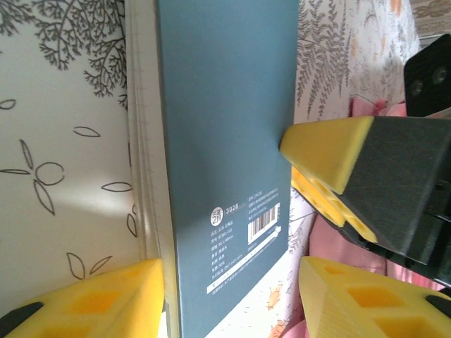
1. Along the tool's pointing axis, how far past the tip is the book near [212, 172]?
15 millimetres
2. The gripper should point straight at the book near [212, 172]. How far must it move in each in-plane direction?
Options: left 7 millimetres, down 29 millimetres | left 7 millimetres, up 29 millimetres
left 7 millimetres, up 29 millimetres
